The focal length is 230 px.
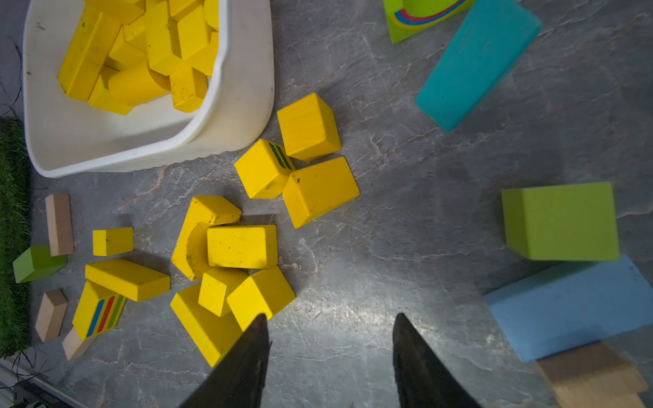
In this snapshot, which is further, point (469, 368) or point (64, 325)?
point (64, 325)

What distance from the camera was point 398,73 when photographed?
0.498 feet

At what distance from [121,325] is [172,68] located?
27.3cm

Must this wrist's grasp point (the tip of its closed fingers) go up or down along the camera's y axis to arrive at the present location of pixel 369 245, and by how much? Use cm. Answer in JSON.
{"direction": "up", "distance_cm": 2.1}

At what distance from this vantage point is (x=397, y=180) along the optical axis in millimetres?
152

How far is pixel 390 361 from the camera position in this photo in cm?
15.3

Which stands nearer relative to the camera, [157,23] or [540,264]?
[540,264]

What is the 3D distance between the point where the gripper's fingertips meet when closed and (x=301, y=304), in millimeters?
89

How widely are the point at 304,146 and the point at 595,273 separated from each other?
0.512 feet

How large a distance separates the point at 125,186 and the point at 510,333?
366mm

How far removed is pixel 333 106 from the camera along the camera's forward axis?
169mm

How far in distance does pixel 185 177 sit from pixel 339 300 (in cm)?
18.3

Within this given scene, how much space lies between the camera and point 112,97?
0.760ft

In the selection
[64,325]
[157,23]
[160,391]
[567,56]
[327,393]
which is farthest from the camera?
[64,325]

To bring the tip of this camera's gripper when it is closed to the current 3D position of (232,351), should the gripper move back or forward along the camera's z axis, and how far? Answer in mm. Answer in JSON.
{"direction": "back", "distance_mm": 21}

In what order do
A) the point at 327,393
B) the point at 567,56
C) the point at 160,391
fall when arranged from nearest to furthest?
the point at 567,56 → the point at 327,393 → the point at 160,391

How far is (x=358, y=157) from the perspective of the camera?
16.1cm

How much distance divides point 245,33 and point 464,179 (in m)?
0.154

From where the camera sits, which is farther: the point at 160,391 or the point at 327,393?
the point at 160,391

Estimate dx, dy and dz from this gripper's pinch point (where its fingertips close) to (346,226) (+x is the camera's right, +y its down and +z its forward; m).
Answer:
(0.013, -0.032, 0.069)

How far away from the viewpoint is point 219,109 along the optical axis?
0.133 meters

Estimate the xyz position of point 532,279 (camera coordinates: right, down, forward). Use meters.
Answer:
(0.108, 0.040, 0.121)

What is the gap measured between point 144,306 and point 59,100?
0.686 ft

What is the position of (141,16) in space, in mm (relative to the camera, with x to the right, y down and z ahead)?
(-164, -149, 200)

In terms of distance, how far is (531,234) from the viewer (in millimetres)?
102

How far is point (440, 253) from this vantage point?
14.2 centimetres

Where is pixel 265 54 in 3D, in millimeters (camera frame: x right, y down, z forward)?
(-45, -96, 163)
